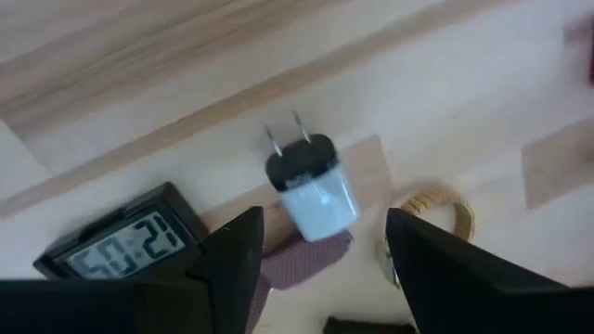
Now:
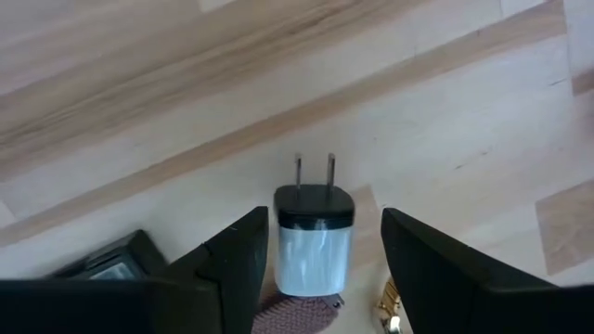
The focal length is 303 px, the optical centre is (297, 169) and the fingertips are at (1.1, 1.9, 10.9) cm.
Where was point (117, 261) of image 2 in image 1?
[152, 210]
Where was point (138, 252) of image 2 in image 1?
[170, 201]
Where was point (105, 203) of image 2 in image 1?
[133, 158]
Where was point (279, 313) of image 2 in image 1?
[294, 251]
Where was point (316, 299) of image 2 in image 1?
[327, 237]
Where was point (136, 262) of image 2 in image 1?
[170, 208]
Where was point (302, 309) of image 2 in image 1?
[314, 246]
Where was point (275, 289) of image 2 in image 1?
[290, 230]
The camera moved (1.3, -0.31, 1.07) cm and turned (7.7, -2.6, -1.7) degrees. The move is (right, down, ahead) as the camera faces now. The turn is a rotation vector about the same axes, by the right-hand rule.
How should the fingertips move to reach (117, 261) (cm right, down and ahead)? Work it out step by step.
In image 1: (152, 210)
Lens distortion: small
Without the rotation = (152, 210) rotated by (-7.7, 2.6, 1.7) degrees = (163, 247)
Disparity in x = 163 - 117 = 46 px
Pixels from centre = 163 - 297 = -134 px
Depth = (focal length × move right - pixels from centre × move ahead) / disparity = (303 × 1.3 - (-134) × 1.07) / 46 = (393.9 - (-143.38)) / 46 = 537.28 / 46 = 11.7 cm
Right of the camera = (x - centre x) × depth / focal length = (117 - 297) × 11.7 / 303 = -7.0 cm
Down from the camera = (y - centre y) × depth / focal length = (261 - 169) × 11.7 / 303 = 3.6 cm
Offset = (right, down, depth) - fingertips = (-7.0, 3.6, 11.7) - (1.1, 1.9, 10.9) = (-8.1, 1.7, 0.8) cm
Between the fingers? no
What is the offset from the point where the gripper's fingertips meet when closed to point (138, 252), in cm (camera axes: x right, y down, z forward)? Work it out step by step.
In image 1: (170, 201)
Lens distortion: small
Without the rotation = (170, 201) rotated by (-7.7, 2.6, 1.7) degrees = (182, 238)
Disparity in x = 182 - 138 = 44 px
Pixels from centre = 182 - 297 = -115 px
Depth = (focal length × move right - pixels from centre × move ahead) / disparity = (303 × 1.3 - (-115) × 1.07) / 44 = (393.9 - (-123.05)) / 44 = 516.95 / 44 = 11.7 cm
Right of the camera = (x - centre x) × depth / focal length = (138 - 297) × 11.7 / 303 = -6.1 cm
Down from the camera = (y - centre y) × depth / focal length = (252 - 169) × 11.7 / 303 = 3.2 cm
Offset = (right, down, depth) - fingertips = (-6.1, 3.2, 11.7) - (1.1, 1.9, 10.9) = (-7.2, 1.3, 0.8) cm
Between the fingers? no
